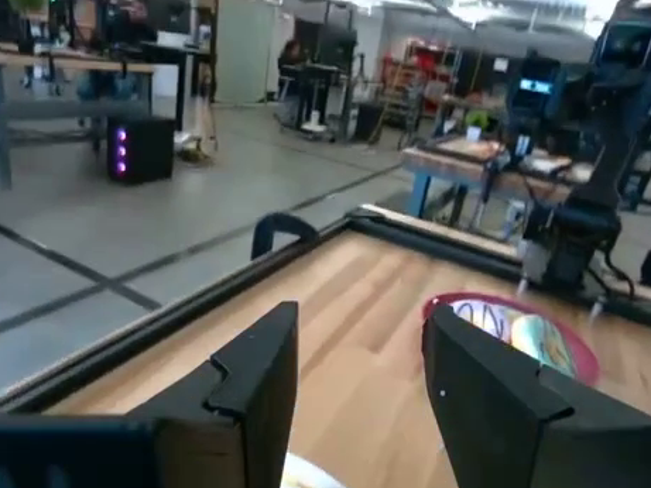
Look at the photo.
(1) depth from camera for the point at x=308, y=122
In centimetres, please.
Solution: 578.2
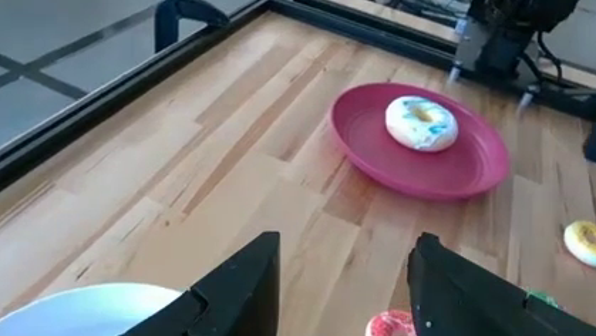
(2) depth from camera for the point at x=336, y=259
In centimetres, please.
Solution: 38.6
